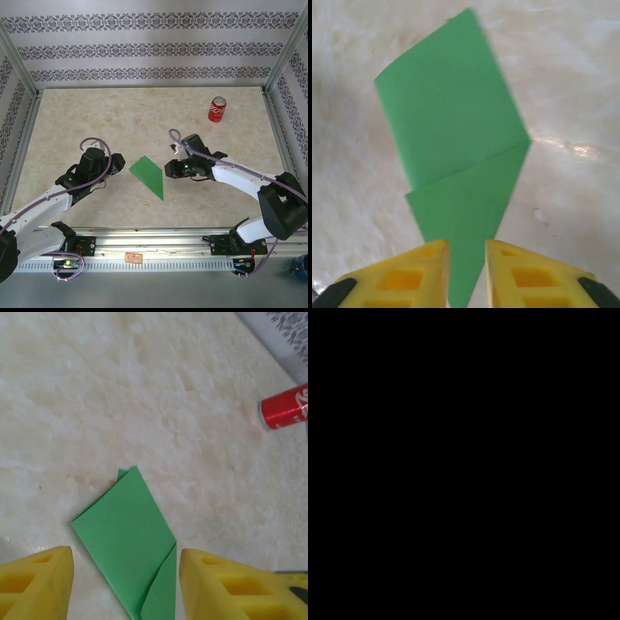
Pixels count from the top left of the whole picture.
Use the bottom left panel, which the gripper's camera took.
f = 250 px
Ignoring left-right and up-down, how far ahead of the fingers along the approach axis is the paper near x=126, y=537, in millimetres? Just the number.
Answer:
117
